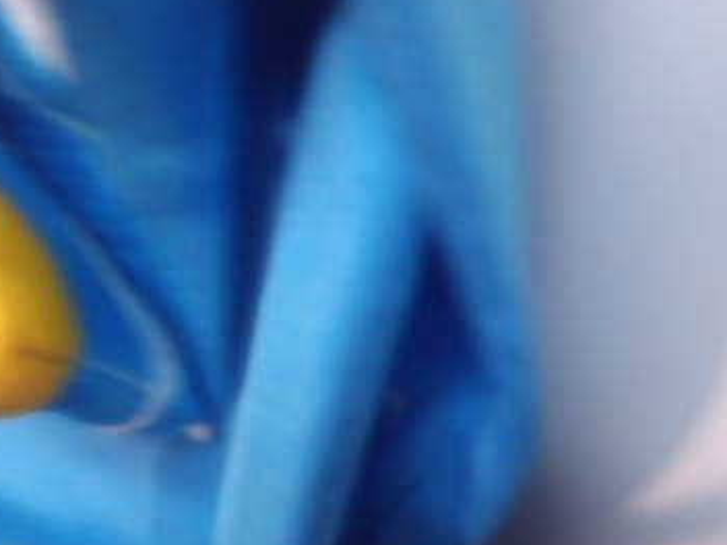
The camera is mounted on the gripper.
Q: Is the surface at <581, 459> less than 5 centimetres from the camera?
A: no
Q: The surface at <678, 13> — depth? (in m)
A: 0.085 metres
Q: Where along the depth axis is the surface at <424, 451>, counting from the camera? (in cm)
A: 10.0 centimetres
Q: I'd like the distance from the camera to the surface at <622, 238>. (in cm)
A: 9.0 centimetres
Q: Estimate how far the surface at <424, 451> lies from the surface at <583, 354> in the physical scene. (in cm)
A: 2.0 centimetres
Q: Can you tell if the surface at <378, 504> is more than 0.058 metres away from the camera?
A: yes
